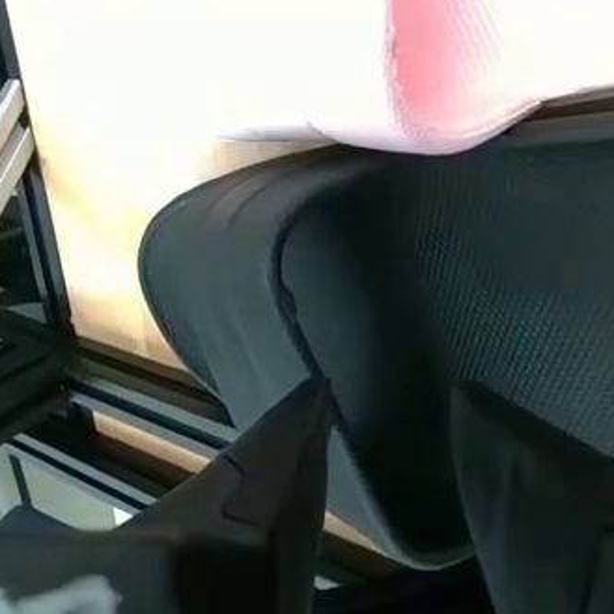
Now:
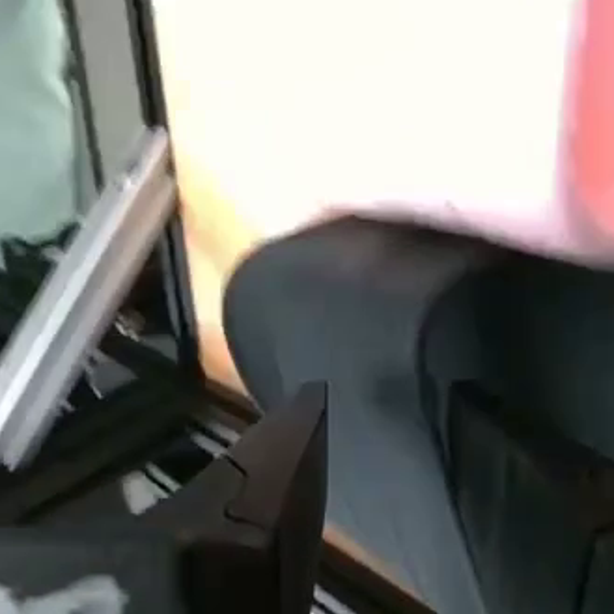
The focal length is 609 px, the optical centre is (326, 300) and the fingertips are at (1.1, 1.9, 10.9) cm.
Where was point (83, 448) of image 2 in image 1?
out of view
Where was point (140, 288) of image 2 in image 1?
out of view
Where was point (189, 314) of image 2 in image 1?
[55, 272]
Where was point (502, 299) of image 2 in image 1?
[363, 220]
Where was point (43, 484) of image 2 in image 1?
out of view
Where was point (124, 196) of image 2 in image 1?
out of view
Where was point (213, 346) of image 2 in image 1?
[85, 302]
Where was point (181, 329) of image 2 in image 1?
[48, 288]
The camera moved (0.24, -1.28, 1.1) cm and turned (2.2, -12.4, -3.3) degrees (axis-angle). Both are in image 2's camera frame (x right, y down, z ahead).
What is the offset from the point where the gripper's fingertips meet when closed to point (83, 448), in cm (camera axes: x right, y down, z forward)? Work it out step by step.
Match in image 1: out of view, so can't triangulate
Estimated depth ≈ 24.3 cm
Right of the camera = (x - centre x) · depth / focal length = (83 - 326) · 24.3 / 609 = -9.7 cm
Down from the camera = (y - centre y) · depth / focal length = (448 - 300) · 24.3 / 609 = 5.9 cm
From the fingertips = (right, down, depth) - fingertips = (-9.7, 5.9, 24.3) - (1.1, 1.9, 10.9) = (-10.8, 4.0, 13.4) cm
If I closed now, would that point be between the fingertips? no
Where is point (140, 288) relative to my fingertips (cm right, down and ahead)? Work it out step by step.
Match in image 1: out of view, so can't triangulate
Estimated depth ≈ 28.7 cm
Right of the camera = (x - centre x) · depth / focal length = (140 - 326) · 28.7 / 609 = -8.8 cm
Down from the camera = (y - centre y) · depth / focal length = (288 - 300) · 28.7 / 609 = -0.6 cm
From the fingertips = (right, down, depth) - fingertips = (-8.8, -0.6, 28.7) - (1.1, 1.9, 10.9) = (-9.9, -2.5, 17.8) cm
If I closed now, would that point be between the fingertips? no
